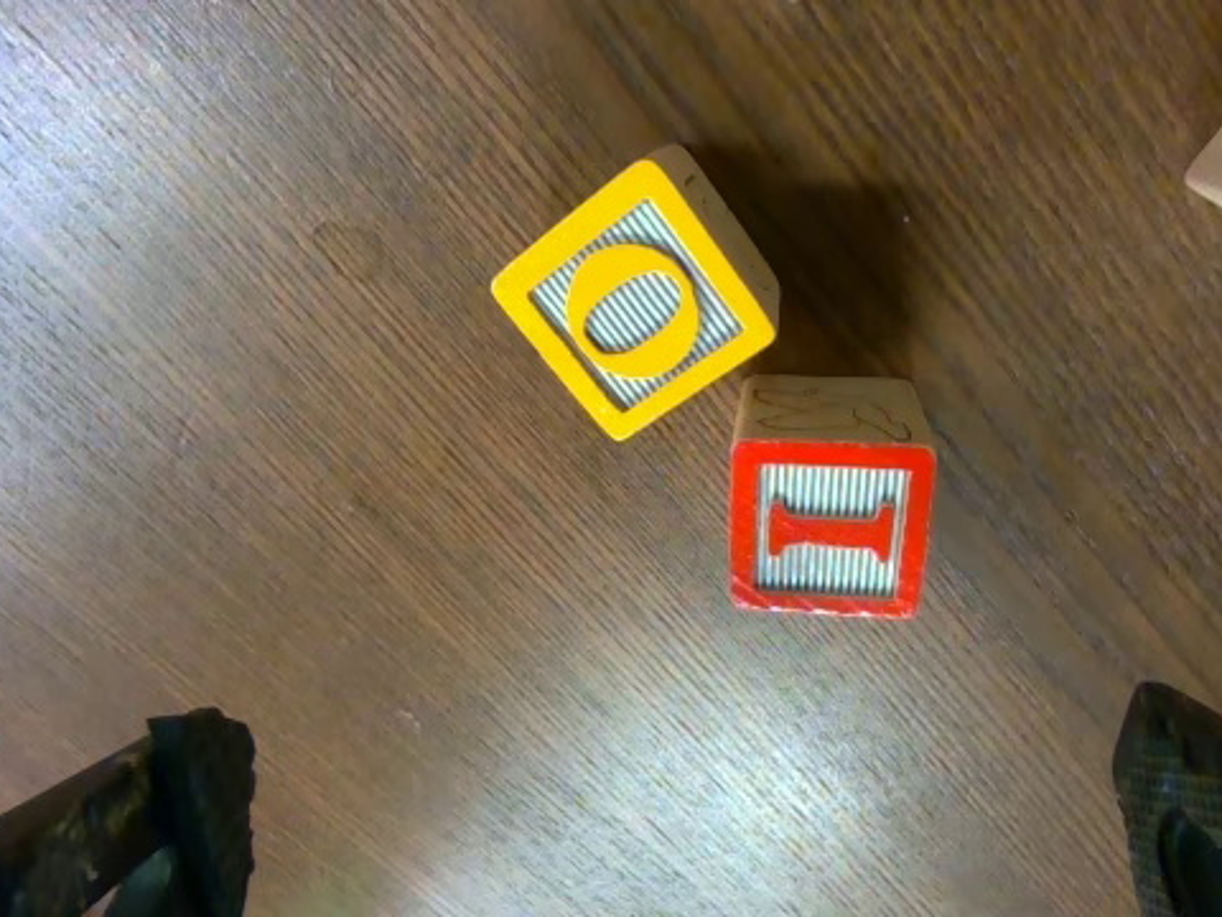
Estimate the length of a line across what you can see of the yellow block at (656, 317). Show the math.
Physical size ~ 3.0 cm
Edges: (580, 207), (704, 385)
Apparent size = sqrt((704 - 580)**2 + (385 - 207)**2) = 217 px
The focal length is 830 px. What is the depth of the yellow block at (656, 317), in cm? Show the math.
Distance from the camera = focal length * physical size / apparent size = 830 * 3.0 / 217 = 11.5 cm
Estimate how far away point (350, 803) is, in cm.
21.4
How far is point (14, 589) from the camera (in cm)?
20.2
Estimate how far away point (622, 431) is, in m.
0.125
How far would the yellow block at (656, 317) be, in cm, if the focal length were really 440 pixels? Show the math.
Distance from the camera = focal length * physical size / apparent size = 440 * 3.0 / 217 = 6.1 cm
